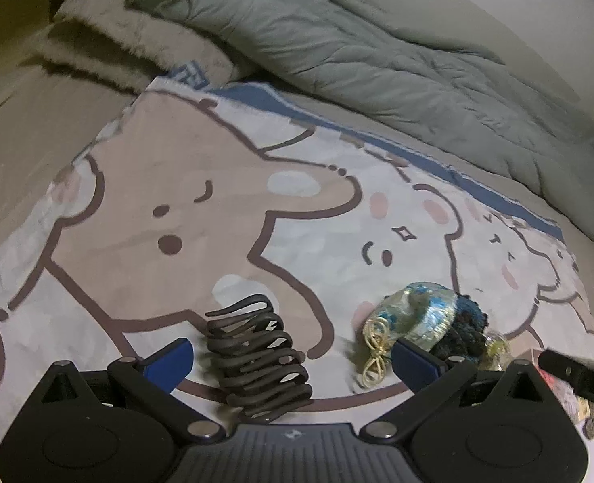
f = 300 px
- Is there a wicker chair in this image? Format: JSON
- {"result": false}
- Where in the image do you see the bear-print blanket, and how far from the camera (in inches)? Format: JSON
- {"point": [220, 202], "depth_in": 13}
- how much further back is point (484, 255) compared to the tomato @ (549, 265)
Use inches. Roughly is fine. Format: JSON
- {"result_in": null}
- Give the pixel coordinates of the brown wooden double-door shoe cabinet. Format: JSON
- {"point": null}
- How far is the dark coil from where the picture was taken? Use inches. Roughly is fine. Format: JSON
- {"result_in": 8}
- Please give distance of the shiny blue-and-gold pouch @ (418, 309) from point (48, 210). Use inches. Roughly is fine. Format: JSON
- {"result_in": 15}
